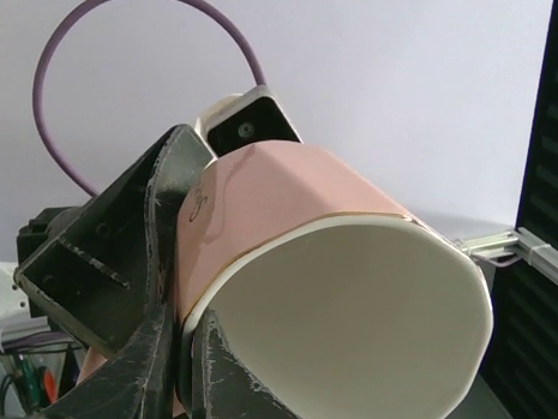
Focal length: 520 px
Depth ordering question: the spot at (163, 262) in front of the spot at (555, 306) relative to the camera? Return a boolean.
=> True
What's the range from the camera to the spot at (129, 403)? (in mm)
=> 75
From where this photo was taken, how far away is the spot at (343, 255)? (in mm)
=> 178
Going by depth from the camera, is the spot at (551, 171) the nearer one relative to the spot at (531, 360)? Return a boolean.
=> True
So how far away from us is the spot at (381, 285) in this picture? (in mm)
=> 171
